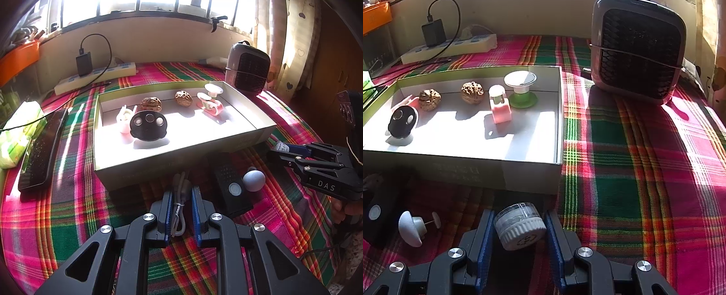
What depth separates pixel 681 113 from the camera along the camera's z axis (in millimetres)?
238

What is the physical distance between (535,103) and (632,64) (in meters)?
0.126

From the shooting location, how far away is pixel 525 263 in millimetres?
109

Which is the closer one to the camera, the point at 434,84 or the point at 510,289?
the point at 510,289

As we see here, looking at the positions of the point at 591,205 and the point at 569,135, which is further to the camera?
the point at 569,135

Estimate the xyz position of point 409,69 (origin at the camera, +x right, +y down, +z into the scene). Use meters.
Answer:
(-0.311, -0.197, 0.366)

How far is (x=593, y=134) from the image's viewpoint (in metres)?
0.194

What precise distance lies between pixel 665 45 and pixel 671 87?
54 mm

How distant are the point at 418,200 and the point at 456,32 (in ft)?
1.708

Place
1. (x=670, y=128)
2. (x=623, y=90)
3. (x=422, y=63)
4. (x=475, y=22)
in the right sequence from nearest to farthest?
(x=670, y=128)
(x=623, y=90)
(x=422, y=63)
(x=475, y=22)

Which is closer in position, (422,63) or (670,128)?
(670,128)

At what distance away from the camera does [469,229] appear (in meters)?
0.122

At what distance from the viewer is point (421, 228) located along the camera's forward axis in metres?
0.105

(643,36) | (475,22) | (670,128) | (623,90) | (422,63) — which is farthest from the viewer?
(475,22)

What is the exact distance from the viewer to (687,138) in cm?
19.9

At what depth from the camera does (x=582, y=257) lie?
0.243 ft

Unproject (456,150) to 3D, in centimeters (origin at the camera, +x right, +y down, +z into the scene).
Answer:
(-8.2, 0.2, 17.4)

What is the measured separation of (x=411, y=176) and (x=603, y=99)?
0.761 ft

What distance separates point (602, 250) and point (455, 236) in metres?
0.101

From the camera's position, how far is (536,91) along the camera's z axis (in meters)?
0.240

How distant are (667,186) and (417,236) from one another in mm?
202

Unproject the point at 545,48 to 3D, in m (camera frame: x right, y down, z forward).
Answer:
(0.007, -0.210, 0.387)

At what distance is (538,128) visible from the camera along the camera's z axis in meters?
0.194
